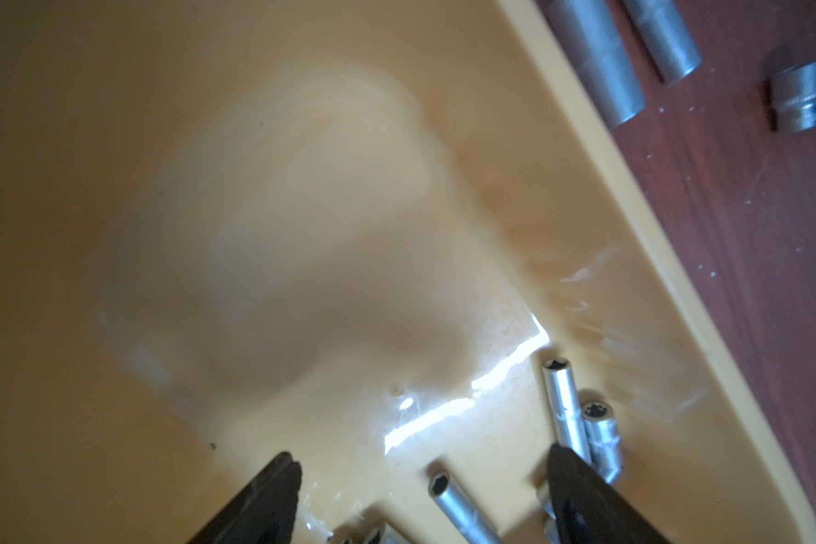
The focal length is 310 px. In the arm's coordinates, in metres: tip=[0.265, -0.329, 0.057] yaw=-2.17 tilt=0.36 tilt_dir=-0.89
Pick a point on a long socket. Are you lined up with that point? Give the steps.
Long socket: at (450, 497)
Where the gripper would land: (418, 394)
Gap right in the picture ≈ 0.013 m
Gap up in the picture ≈ -0.041 m
Picture right, in the arm's axes = (cos(yaw), sin(yaw)) = (cos(-2.17), sin(-2.17)) = (-0.564, -0.826)
Picture up, in the arm's axes = (-sin(yaw), cos(yaw)) = (0.826, -0.564)
Move = gap right × picture right + gap up × picture up = 0.013 × (-0.564, -0.826) + (-0.041) × (0.826, -0.564) = (-0.041, 0.012) m
Goal = tip + move = (0.265, -0.329) + (-0.041, 0.012) = (0.224, -0.317) m
Length of the move = √((-0.041)² + 0.012²) = 0.043 m
Lined up (within 0.02 m)? 0.043 ≥ 0.02, so no
